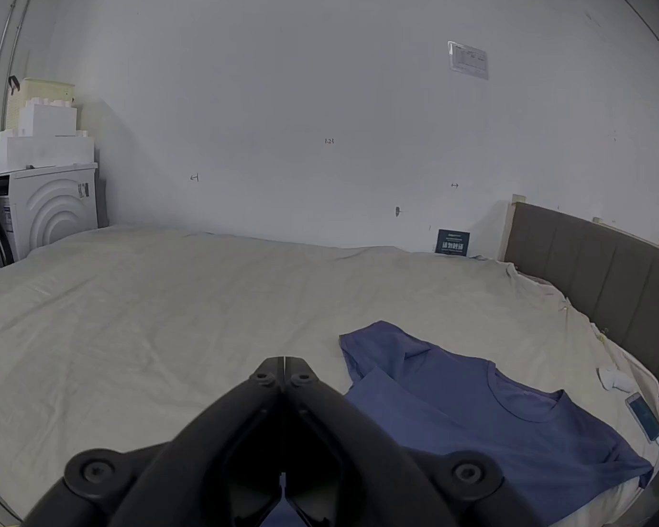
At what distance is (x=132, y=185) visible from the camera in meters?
1.152

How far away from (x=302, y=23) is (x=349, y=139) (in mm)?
613

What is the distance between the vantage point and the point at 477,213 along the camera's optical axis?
1217mm

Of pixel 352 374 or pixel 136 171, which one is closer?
pixel 352 374

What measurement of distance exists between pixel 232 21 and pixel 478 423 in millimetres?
1655

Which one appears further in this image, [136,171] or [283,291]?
[136,171]

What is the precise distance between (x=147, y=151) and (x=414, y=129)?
1.330 m

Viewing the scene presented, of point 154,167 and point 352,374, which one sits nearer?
point 352,374

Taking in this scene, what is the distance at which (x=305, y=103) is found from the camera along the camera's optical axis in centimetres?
105.3

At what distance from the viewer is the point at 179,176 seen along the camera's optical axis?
1.146m

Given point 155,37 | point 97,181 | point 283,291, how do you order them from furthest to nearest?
point 97,181 > point 155,37 > point 283,291

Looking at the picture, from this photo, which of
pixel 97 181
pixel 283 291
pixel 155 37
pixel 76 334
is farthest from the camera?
pixel 97 181

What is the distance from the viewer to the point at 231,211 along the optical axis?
120.9 centimetres

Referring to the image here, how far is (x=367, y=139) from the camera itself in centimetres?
111.1

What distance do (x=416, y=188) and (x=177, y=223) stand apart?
1184mm

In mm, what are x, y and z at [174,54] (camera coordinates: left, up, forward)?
(738, 1058, 926)

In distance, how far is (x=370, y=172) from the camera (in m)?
1.160

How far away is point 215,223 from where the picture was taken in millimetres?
1225

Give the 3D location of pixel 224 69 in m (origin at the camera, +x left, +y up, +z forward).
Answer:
(0.460, 0.909, 0.979)

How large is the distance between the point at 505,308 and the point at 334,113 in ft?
3.287

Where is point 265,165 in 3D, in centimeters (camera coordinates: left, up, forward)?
(28.3, 44.4, 114.3)

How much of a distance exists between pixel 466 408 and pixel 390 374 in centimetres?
14.8

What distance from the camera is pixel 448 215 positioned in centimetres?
122.3
